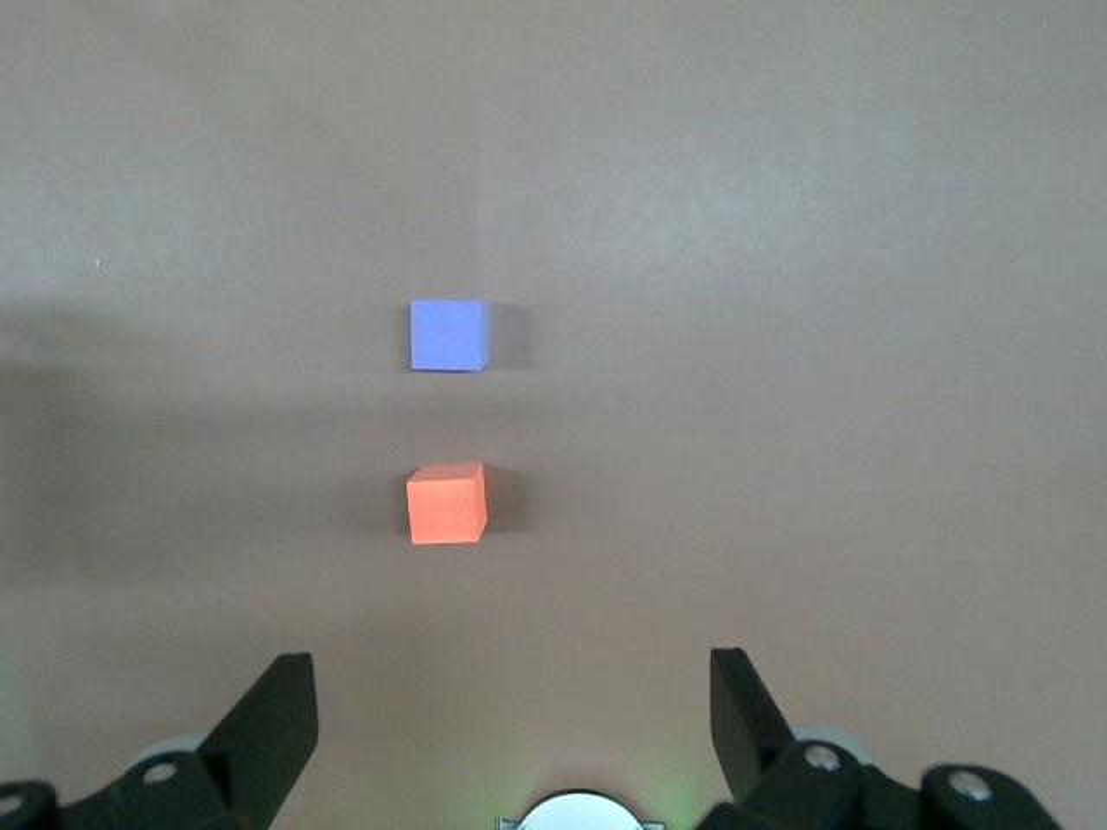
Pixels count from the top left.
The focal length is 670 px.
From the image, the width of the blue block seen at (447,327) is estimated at 0.065 meters.
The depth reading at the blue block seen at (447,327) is 0.585 meters.
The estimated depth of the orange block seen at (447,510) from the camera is 0.615 meters.
